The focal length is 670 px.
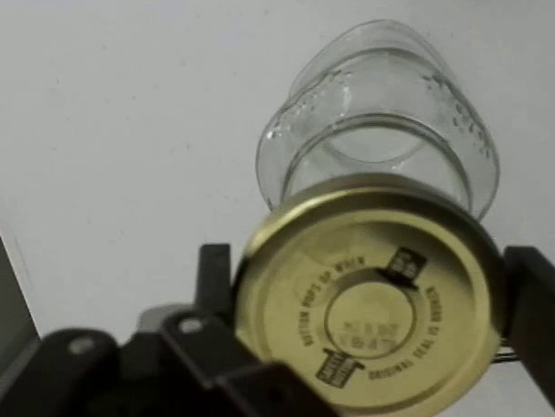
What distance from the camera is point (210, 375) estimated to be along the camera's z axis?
0.336 feet

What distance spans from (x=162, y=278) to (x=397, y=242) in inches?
11.57

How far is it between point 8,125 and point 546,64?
312 millimetres

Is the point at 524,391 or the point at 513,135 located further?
the point at 524,391

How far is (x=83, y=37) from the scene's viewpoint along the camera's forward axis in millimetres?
386

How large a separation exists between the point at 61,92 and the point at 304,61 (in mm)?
147

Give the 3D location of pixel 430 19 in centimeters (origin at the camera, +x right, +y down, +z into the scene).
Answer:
(8.0, -9.9, 35.5)

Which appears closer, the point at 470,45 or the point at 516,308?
the point at 516,308

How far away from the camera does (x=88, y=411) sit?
0.337 ft

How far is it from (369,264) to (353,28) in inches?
8.26

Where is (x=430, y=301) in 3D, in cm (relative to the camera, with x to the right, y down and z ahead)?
(3.6, 2.2, 15.9)

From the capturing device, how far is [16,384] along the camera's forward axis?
10.3cm

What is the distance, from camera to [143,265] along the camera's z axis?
1.412 ft

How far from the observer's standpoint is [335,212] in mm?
156

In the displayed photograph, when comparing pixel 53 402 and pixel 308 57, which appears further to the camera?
pixel 308 57

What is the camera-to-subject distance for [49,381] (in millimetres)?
103

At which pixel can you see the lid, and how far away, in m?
(372,330), 0.161 m

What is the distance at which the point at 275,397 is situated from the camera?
9.5 cm
